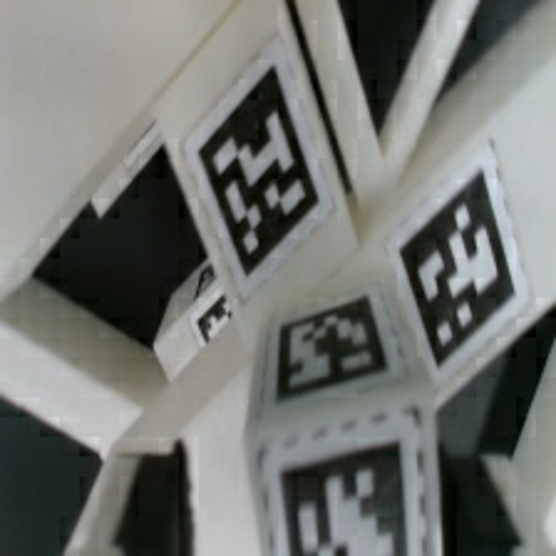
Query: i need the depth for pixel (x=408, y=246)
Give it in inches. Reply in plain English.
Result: Roughly 3.8 inches from the viewpoint.
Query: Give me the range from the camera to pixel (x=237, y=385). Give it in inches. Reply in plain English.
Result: The camera is 4.1 inches from pixel (x=237, y=385).
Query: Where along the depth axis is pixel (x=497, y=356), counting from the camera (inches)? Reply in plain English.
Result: Maybe 7.7 inches.
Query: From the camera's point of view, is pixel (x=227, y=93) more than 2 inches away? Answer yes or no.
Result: yes
